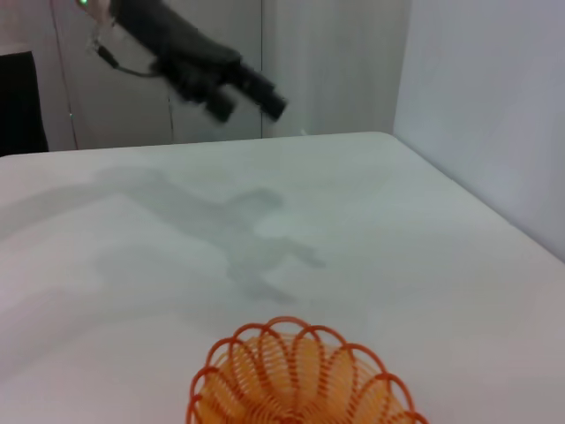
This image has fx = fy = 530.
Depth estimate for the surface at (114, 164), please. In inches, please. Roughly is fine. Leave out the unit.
29
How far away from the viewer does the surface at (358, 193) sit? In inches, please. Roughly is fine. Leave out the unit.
28
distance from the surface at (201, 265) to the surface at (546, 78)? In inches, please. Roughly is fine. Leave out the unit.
17
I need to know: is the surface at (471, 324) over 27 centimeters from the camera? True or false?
True.
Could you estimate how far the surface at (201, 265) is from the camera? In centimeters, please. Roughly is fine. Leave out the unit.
54
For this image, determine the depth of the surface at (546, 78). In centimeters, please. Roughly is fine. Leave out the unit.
59
